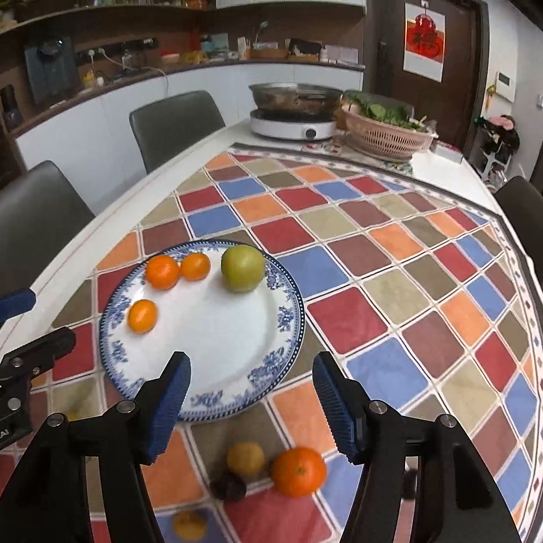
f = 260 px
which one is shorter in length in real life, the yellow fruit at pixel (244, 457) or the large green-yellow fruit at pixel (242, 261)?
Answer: the yellow fruit
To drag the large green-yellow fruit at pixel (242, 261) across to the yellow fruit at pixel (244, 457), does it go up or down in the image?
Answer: down
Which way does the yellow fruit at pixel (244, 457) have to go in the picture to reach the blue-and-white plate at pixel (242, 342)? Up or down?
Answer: up
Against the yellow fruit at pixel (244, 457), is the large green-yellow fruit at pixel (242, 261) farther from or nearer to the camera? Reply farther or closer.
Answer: farther
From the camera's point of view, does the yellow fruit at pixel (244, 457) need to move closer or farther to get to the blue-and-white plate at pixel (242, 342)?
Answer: farther
